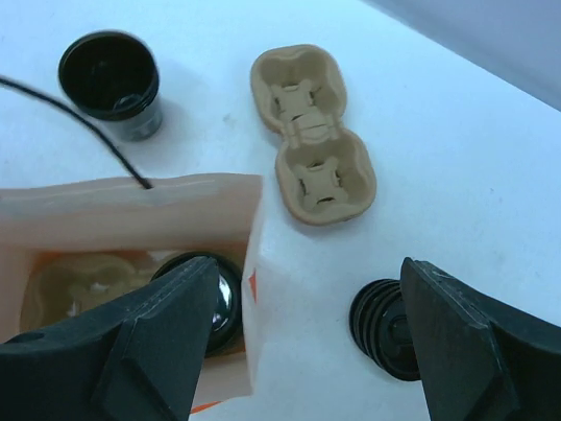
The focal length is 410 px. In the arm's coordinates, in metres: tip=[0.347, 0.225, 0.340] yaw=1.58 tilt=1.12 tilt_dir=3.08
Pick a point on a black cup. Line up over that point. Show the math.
Black cup: pixel (107, 71)
Going straight down, the gripper lands at: (265, 277)
Offset right in the picture: about -0.177 m
Offset up in the picture: about 0.211 m
Picture right, in the arm's axes = (cos(yaw), sin(yaw)) = (cos(1.58), sin(1.58)) = (-0.009, 1.000)
Picture up, in the arm's axes = (-sin(yaw), cos(yaw)) = (-1.000, -0.009)
Move = offset right * picture right + offset up * picture up = -0.177 * (-0.009, 1.000) + 0.211 * (-1.000, -0.009) = (-0.209, -0.179) m
Goal = tip + move = (0.347, 0.225) + (-0.209, -0.179) = (0.138, 0.046) m
Distance to move = sqrt((-0.209)^2 + (-0.179)^2) = 0.275 m
Already lined up (within 0.02 m)? 0.275 >= 0.02, so no
